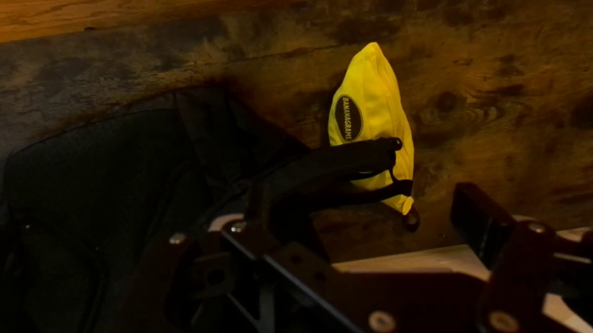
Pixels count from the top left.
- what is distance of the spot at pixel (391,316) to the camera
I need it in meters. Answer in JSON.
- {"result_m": 0.070}
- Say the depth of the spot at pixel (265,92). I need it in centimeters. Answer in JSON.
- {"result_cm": 38.8}
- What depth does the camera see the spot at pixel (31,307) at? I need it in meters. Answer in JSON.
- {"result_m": 0.327}
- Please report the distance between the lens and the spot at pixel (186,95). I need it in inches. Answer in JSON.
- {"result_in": 13.6}
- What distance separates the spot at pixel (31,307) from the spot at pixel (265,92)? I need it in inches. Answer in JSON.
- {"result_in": 12.5}
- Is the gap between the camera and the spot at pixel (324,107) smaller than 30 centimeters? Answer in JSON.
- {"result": false}
